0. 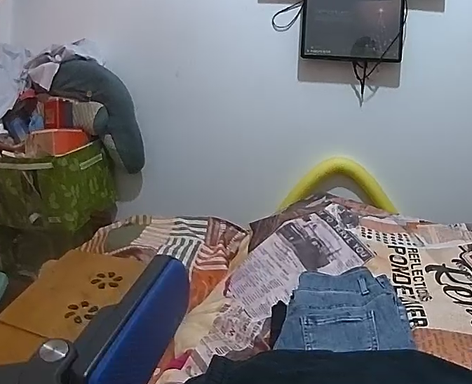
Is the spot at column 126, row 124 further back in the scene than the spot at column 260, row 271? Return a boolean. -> True
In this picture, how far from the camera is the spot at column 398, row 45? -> Around 1.50 meters.
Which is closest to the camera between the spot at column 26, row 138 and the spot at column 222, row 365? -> The spot at column 222, row 365.
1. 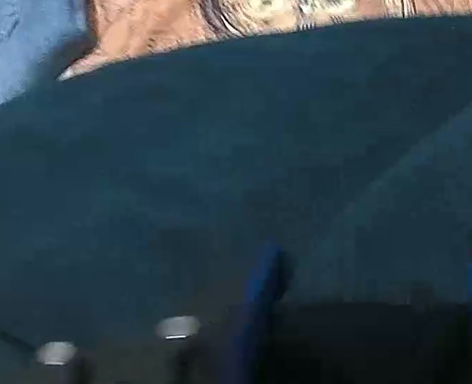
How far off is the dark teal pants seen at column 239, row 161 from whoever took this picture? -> Around 0.17 meters.
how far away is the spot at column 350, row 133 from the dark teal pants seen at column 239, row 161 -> Around 0.05 meters.
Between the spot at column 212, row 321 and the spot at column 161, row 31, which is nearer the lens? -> The spot at column 212, row 321.
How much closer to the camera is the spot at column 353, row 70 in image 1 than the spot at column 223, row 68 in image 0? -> 1.57 meters.
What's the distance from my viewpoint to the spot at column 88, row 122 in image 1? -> Around 0.19 meters.
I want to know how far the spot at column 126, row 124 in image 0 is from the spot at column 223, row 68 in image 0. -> Around 0.48 meters.
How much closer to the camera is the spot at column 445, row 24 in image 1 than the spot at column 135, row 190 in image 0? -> 1.82 meters.
